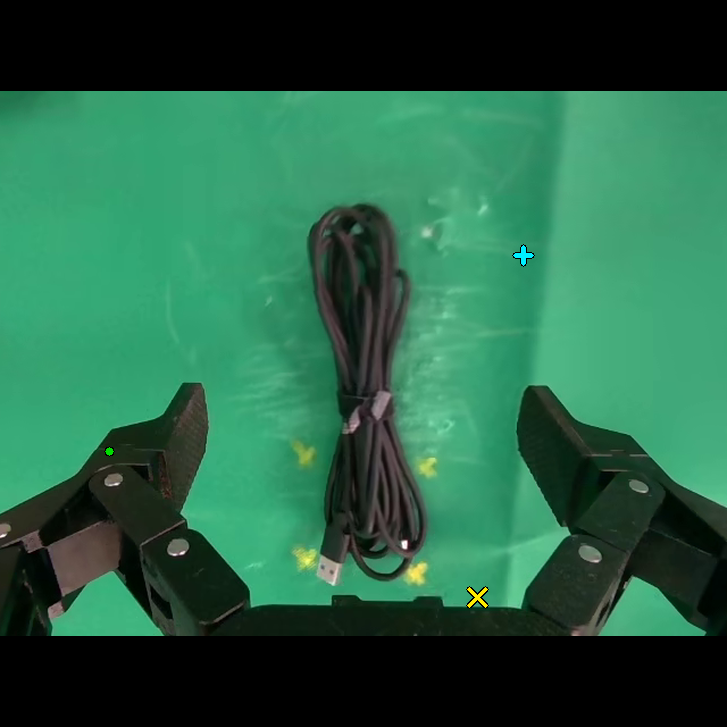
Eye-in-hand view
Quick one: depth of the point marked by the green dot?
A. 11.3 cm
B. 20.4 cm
A. 11.3 cm
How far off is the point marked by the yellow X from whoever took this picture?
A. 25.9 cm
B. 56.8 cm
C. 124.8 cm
A. 25.9 cm
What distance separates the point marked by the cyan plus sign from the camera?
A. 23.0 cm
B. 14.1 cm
A. 23.0 cm
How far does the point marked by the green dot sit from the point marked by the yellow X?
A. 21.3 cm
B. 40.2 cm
A. 21.3 cm
